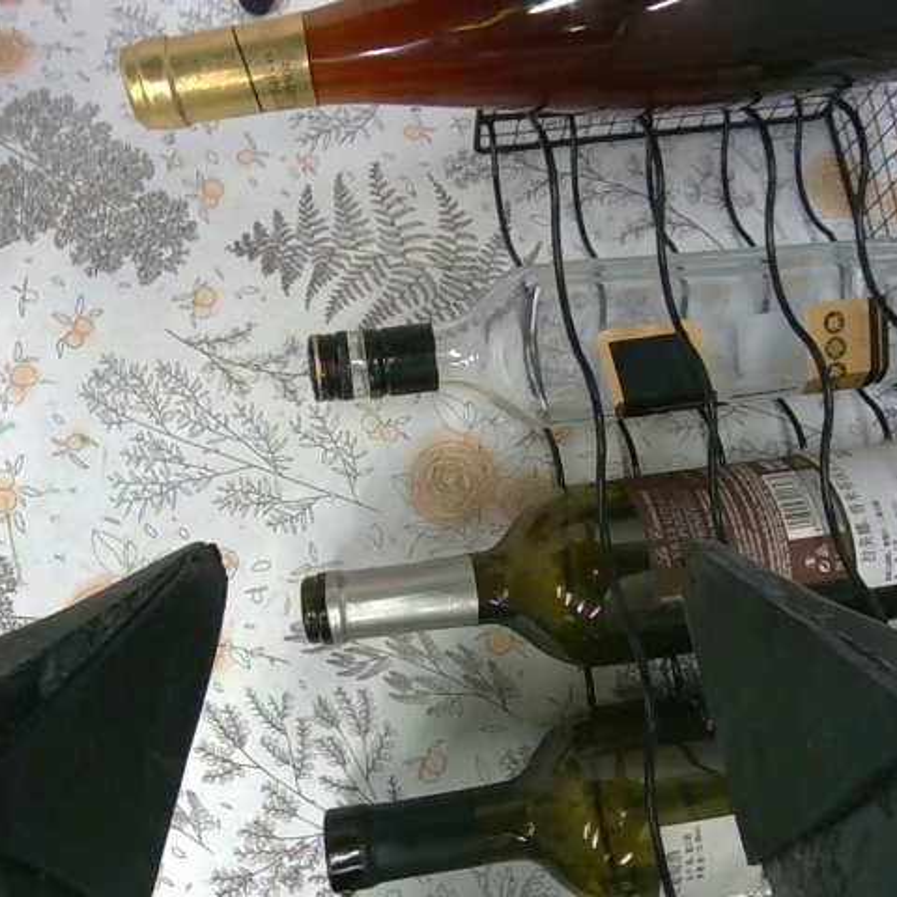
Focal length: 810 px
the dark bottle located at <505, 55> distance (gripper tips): 19.4 cm.
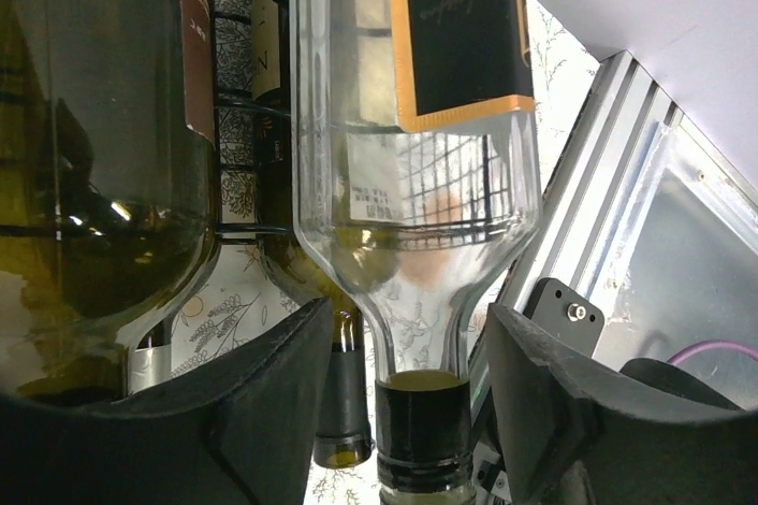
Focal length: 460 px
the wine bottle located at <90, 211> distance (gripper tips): 9.0 cm.
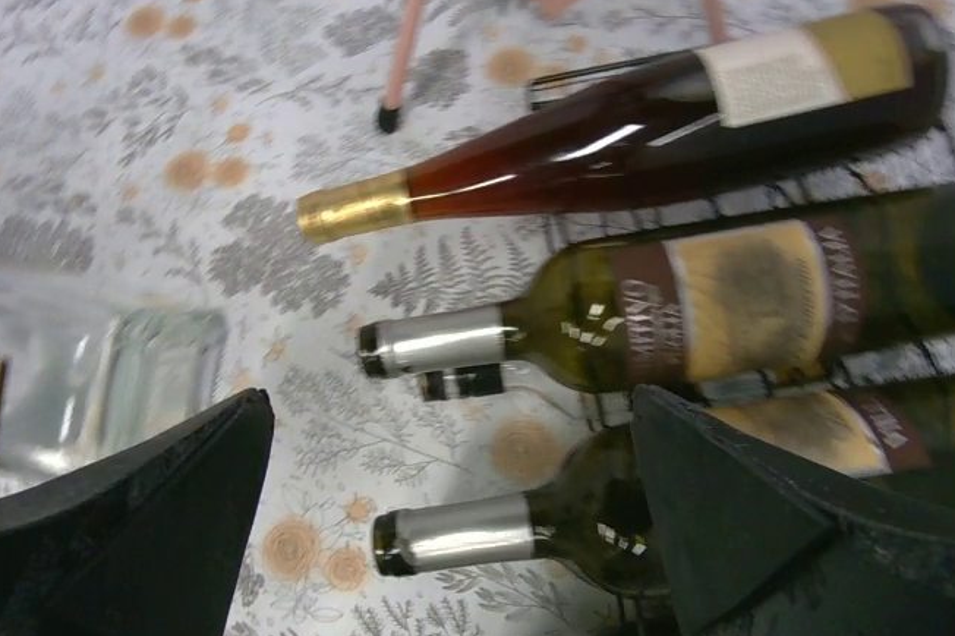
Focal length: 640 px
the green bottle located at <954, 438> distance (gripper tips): 21.5 cm.
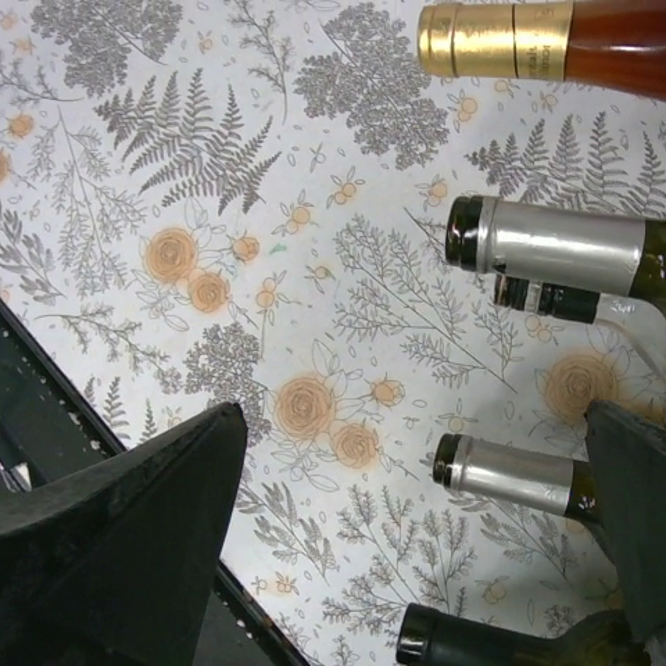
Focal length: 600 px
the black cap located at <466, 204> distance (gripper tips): 10.1 cm.
